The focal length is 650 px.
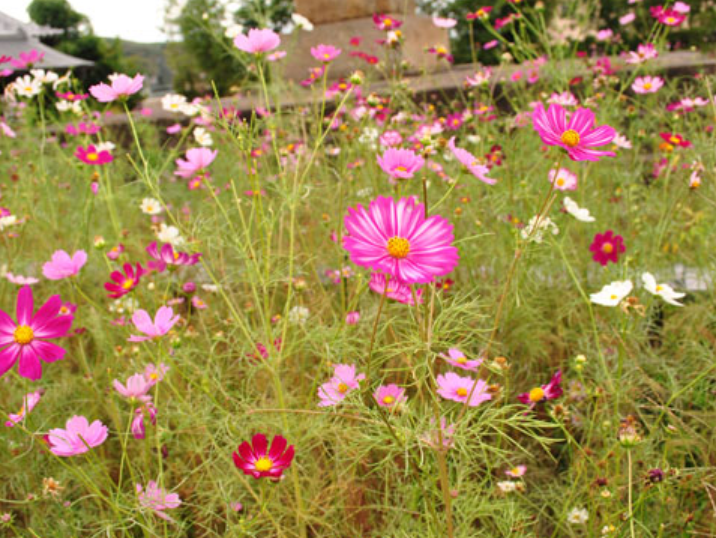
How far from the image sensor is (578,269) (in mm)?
1613

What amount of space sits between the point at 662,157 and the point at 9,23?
13538 millimetres

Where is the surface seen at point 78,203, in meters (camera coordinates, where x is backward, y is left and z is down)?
(-2.72, 1.15, -0.27)

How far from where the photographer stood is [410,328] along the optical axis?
3.22 feet

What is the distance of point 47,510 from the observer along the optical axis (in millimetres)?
1170

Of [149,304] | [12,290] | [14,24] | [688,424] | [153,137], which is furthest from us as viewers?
[14,24]

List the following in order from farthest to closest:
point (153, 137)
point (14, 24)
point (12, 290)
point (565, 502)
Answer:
point (14, 24), point (153, 137), point (12, 290), point (565, 502)

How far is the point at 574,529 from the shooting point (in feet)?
3.41

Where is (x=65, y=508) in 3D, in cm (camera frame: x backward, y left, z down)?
(-108, 48, 39)

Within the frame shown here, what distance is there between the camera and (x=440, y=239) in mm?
688

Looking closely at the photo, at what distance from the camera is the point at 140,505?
0.87 m

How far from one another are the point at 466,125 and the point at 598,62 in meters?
0.53

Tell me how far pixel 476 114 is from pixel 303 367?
1200mm

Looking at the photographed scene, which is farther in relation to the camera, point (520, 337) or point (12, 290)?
point (12, 290)

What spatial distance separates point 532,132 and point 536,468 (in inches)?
52.8

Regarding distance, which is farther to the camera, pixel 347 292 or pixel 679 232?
pixel 679 232

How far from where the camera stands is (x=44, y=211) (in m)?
2.46

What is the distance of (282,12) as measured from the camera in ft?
53.9

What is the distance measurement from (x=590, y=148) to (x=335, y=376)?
0.45 meters

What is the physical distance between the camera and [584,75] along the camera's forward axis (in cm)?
250

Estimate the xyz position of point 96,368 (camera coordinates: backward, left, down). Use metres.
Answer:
(-1.50, 0.59, 0.23)

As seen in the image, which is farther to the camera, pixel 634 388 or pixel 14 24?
pixel 14 24

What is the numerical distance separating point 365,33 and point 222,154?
2.19 metres
